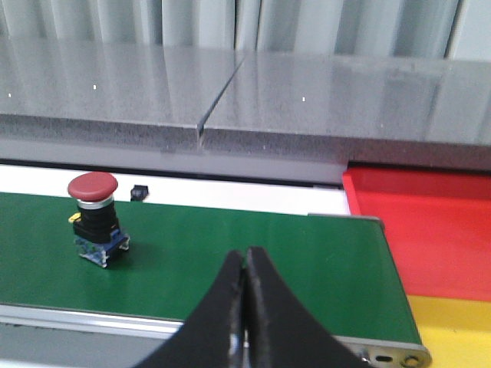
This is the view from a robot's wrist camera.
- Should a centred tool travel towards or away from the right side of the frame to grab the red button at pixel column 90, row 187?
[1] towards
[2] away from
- [2]
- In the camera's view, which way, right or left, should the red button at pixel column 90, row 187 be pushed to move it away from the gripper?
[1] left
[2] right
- [1]
